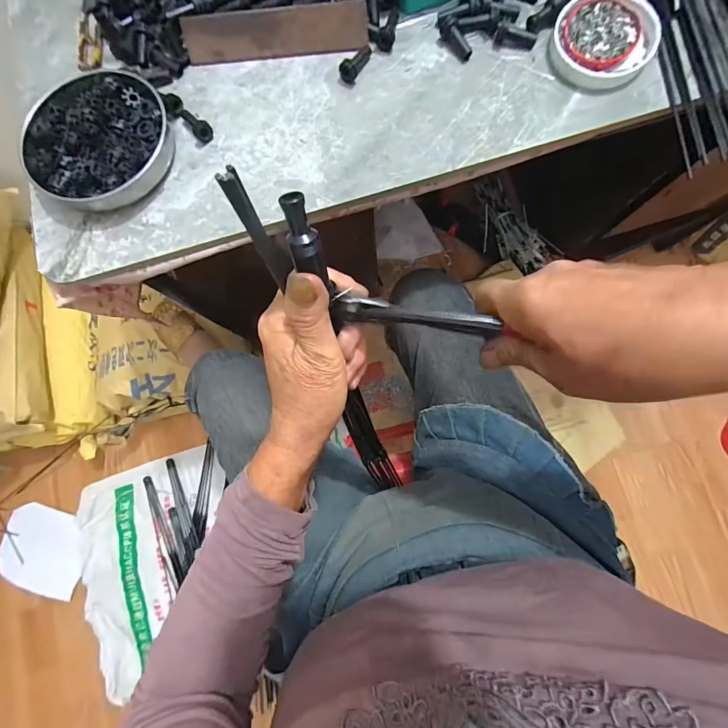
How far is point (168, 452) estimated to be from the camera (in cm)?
116.3

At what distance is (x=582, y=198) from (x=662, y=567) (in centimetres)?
101.6

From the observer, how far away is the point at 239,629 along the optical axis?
0.806ft

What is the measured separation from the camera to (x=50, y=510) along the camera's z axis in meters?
1.12

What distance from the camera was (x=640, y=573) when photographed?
1.04 meters

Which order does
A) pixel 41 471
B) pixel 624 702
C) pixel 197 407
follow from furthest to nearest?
pixel 41 471, pixel 197 407, pixel 624 702

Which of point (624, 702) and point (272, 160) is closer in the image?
point (624, 702)

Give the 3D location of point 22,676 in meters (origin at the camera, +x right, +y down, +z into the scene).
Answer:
(-1.020, 0.929, 1.106)

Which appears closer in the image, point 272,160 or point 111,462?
point 272,160

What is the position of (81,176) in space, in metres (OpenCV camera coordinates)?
(-0.263, -0.175, 0.338)

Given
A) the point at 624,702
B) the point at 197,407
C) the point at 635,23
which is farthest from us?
the point at 197,407

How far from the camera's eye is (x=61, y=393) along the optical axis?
40.32 inches

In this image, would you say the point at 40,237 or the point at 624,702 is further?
the point at 40,237

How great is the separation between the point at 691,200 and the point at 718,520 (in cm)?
90.4

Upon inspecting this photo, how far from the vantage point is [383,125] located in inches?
14.00

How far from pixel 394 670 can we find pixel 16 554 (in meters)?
1.49

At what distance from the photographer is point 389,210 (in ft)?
3.45

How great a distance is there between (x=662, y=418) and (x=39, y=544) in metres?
1.88

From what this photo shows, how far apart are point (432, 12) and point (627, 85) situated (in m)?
0.20

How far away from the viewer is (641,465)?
1.06 metres

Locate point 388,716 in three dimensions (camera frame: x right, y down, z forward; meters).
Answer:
(0.011, 0.160, 0.171)

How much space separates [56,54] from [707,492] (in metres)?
1.60

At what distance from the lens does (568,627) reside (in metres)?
0.19
